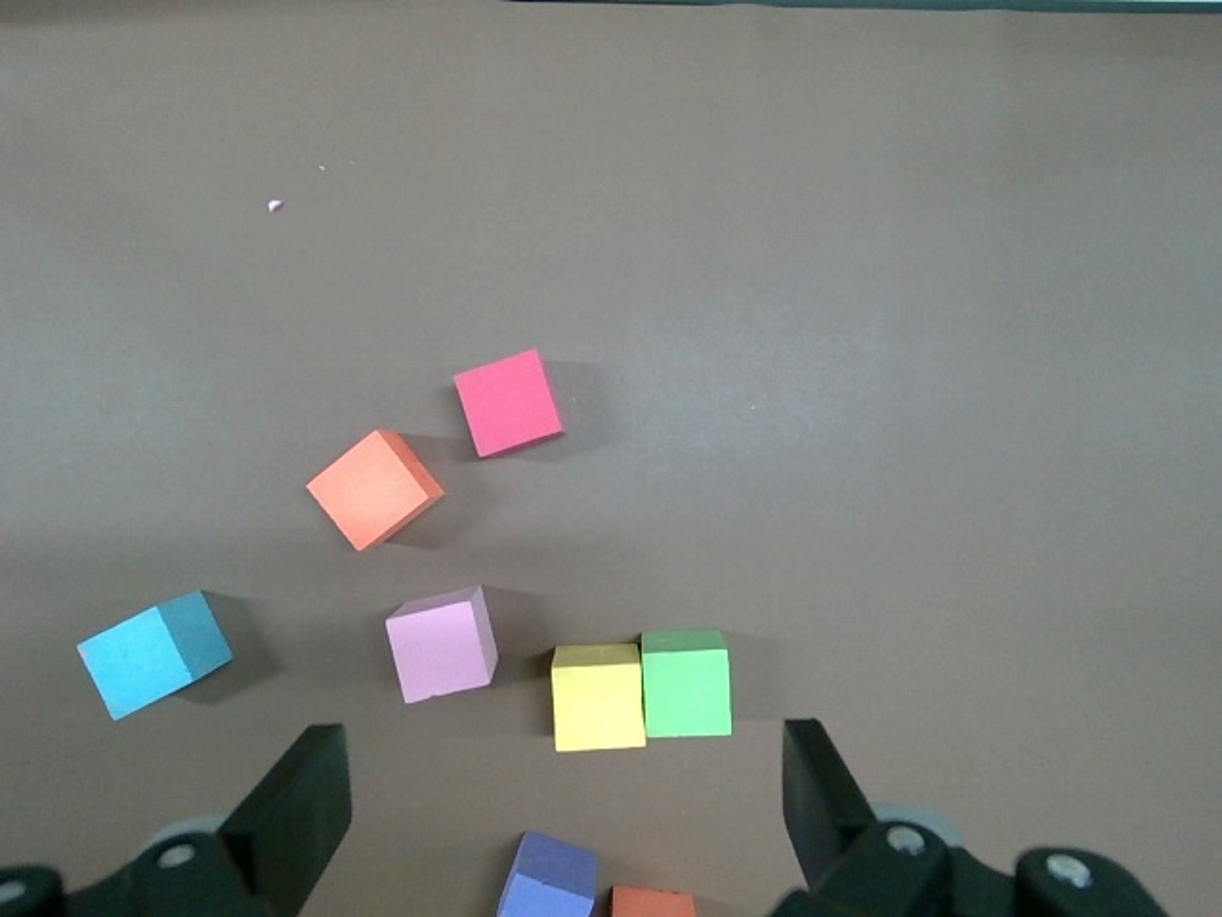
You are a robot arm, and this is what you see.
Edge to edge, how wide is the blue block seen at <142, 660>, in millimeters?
My estimate is 56mm.
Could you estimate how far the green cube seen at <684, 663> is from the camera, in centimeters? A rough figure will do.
Estimated at 51cm.
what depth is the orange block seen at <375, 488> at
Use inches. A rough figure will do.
The camera is 20in from the orange block seen at <375, 488>.
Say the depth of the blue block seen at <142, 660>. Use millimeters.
500mm or so.
